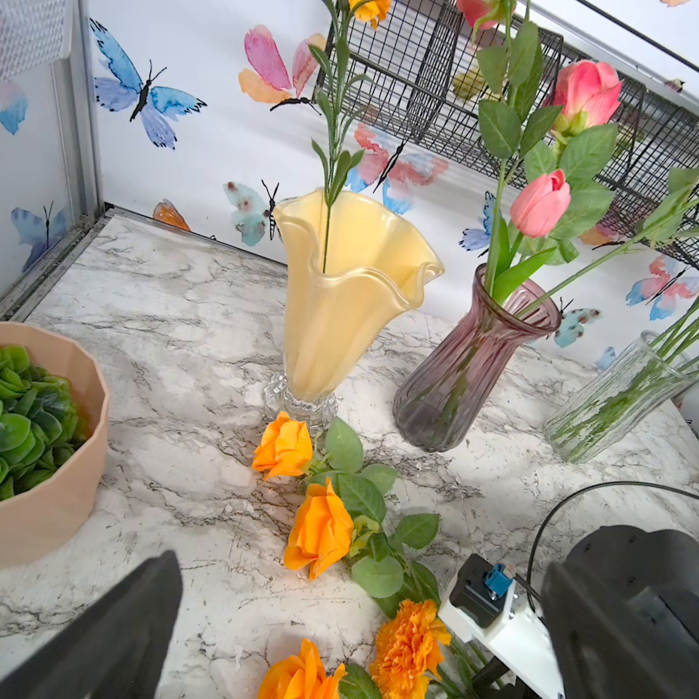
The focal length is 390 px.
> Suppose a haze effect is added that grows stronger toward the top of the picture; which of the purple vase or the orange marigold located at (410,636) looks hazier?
The purple vase
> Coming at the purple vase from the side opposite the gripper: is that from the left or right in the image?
Right
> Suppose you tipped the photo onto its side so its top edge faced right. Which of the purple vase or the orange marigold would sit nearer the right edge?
The purple vase
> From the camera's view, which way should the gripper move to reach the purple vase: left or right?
Right
